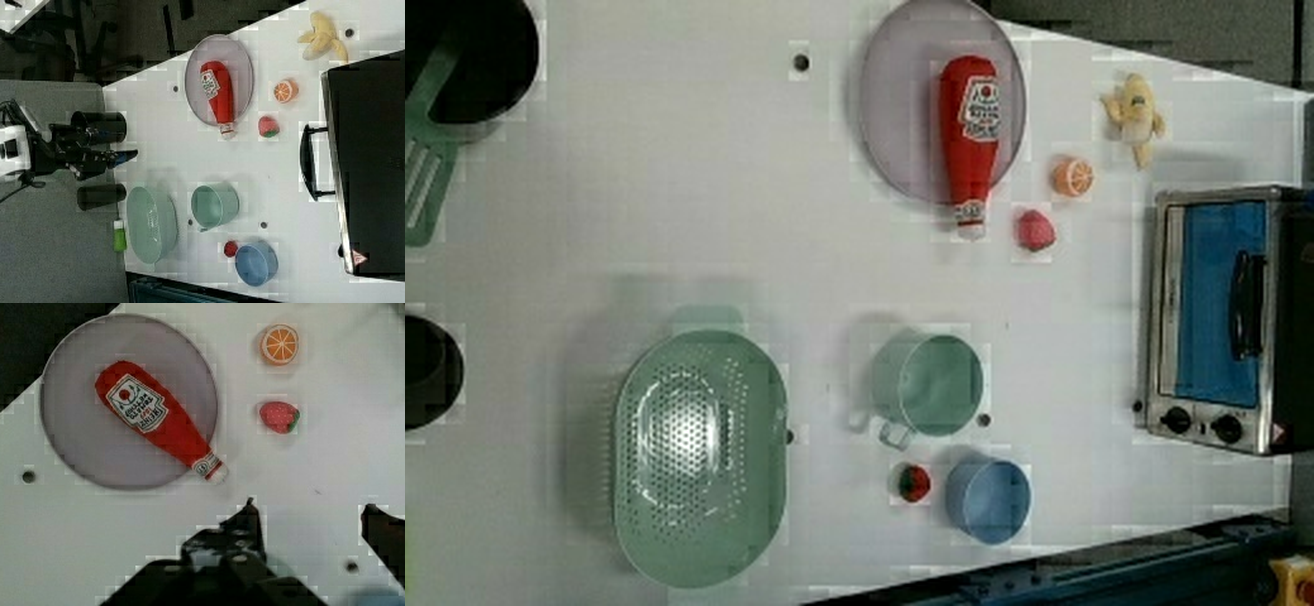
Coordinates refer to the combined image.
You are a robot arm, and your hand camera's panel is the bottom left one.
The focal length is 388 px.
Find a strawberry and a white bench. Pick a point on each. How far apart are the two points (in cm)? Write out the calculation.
Strawberry: at (277, 417), depth ≈ 53.0 cm
White bench: at (355, 448), depth ≈ 55.2 cm
Difference across the image ≈ 12.0 cm
Depth difference = 55.2 - 53.0 = 2.2 cm
Distance = √(difference across the image² + depth difference²) = √(12.0² + 2.2²) = 12.2 cm
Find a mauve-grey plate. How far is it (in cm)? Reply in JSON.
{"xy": [77, 440], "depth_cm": 52.9}
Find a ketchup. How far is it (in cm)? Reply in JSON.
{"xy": [156, 420], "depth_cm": 48.8}
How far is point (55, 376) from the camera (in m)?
0.514
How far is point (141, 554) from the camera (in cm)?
55.3
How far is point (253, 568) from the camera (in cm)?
10.4
